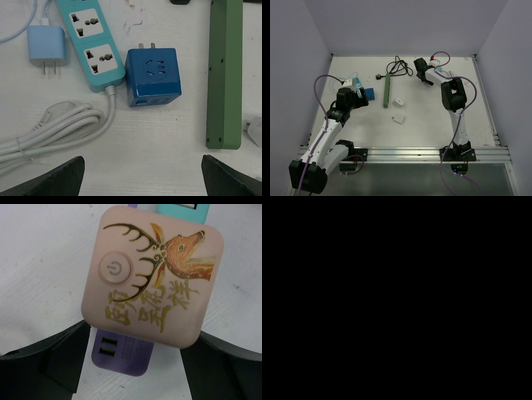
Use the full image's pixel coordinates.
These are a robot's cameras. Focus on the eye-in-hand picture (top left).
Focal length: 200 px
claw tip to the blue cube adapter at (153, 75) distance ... 4.7 in
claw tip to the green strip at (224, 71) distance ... 7.5 in
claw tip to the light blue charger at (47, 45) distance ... 7.8 in
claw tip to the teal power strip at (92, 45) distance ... 6.9 in
